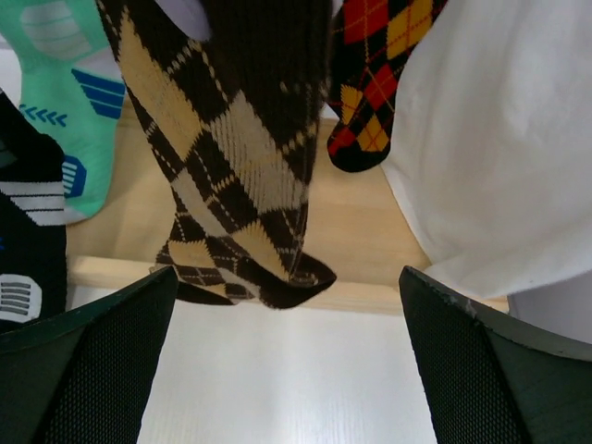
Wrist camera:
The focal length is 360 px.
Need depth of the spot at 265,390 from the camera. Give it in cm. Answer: Approx. 35.5 cm.
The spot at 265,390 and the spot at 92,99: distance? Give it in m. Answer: Approx. 0.343 m.
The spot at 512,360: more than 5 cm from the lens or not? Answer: Yes.
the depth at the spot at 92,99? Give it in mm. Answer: Approx. 367 mm.
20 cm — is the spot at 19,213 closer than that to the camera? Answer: No.
